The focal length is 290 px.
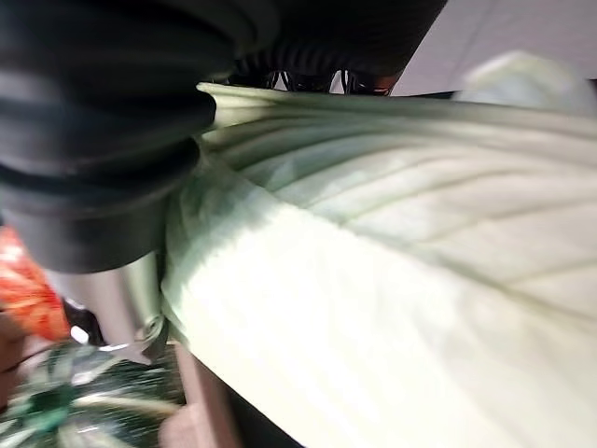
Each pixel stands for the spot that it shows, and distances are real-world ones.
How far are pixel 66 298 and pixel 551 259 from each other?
10.7 centimetres

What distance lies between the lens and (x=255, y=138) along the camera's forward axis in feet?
0.28

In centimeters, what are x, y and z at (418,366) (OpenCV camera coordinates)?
(3.0, 2.9, 6.7)

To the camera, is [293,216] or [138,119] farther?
[293,216]

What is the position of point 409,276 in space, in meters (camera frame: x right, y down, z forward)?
(0.028, 0.009, 0.066)

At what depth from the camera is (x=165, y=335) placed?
0.09 m

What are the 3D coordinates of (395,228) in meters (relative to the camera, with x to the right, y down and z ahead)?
(0.026, -0.002, 0.070)

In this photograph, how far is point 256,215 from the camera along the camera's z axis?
0.07 meters

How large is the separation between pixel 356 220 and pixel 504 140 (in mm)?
43

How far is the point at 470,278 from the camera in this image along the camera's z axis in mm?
64

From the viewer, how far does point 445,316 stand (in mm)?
61

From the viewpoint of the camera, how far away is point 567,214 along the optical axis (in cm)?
6.3

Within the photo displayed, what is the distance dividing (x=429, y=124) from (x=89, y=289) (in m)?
0.09

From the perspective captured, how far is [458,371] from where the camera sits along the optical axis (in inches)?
2.51

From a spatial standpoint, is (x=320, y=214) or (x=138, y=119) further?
(x=320, y=214)

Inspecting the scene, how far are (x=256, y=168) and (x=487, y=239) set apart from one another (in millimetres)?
58

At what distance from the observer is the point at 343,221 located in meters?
0.07

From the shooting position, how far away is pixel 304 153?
0.256 ft

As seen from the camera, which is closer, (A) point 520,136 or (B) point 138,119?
(B) point 138,119
